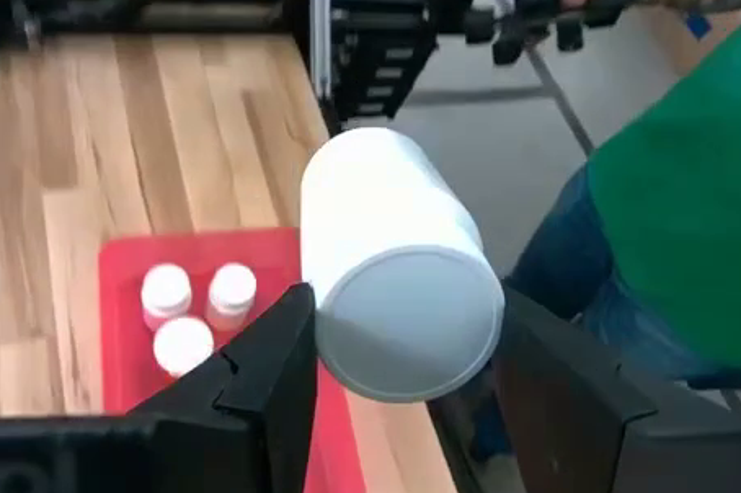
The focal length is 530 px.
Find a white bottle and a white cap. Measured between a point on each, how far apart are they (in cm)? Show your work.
White bottle: at (232, 291), depth ~ 45.9 cm
White cap: at (185, 343), depth ~ 42.7 cm
Gap across the image ~ 4.9 cm
Depth gap = 45.9 - 42.7 = 3.2 cm
Straight-line distance = sqrt(gap across the image**2 + depth gap**2) = sqrt(4.9**2 + 3.2**2) = 5.9 cm
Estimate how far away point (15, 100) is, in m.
0.55
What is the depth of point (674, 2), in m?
0.70
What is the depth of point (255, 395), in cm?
6.5
